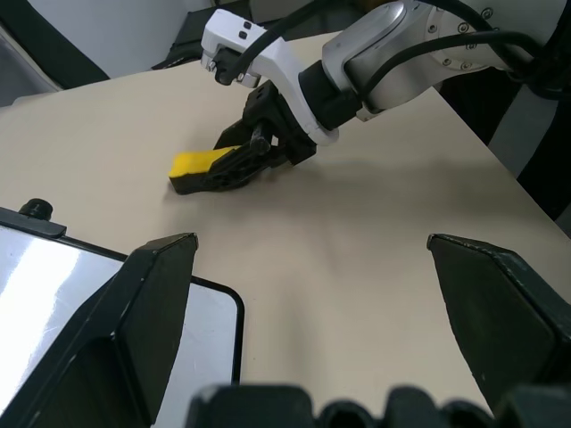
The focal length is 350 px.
The distance from the camera to the spot at (x=545, y=295) is 0.064m.
Along the camera's viewing axis, the spot at (x=509, y=181) is 0.276m out.
The spot at (x=451, y=56) appears at a camera distance of 0.224m.
Seen from the camera, of the spot at (x=458, y=320) and the spot at (x=276, y=132) the further one is the spot at (x=276, y=132).
The distance of the spot at (x=509, y=181) from the spot at (x=276, y=132) is about 0.190m.
The estimated depth of the spot at (x=318, y=78) from the camera is 0.249m.
The camera depth at the spot at (x=487, y=389) is 0.075m.
